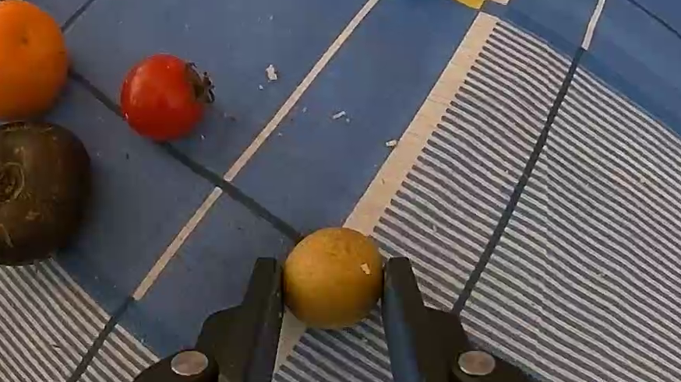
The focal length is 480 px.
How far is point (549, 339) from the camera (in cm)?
12.3
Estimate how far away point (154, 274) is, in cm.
12.9
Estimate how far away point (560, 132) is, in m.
0.150
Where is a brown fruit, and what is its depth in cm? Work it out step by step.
Pixel: (332, 276)
Edges: (334, 227), (334, 330)
Apparent span = 330 - 227 = 103 px
Actual span ≈ 2.6 cm
Distance from the camera = focal length × actual span / apparent span = 480 × 2.6 / 103 = 12.1 cm
